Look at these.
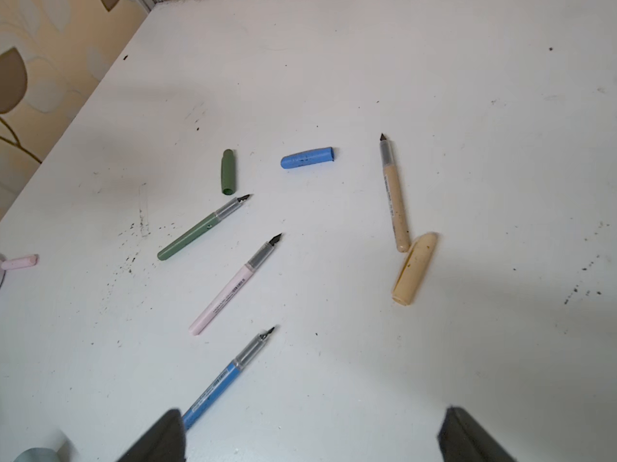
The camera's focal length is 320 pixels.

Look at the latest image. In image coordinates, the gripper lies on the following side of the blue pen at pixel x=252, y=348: right.
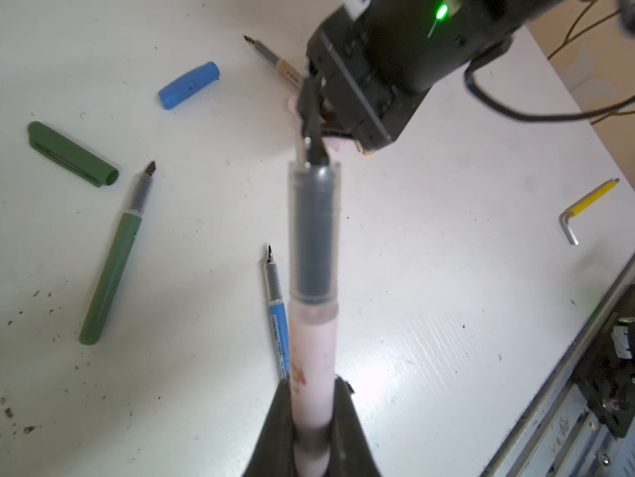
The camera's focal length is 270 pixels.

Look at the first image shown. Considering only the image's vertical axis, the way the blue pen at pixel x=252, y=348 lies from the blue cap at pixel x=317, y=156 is down.
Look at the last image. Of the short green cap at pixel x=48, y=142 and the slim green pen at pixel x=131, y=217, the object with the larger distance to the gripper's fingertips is the short green cap.
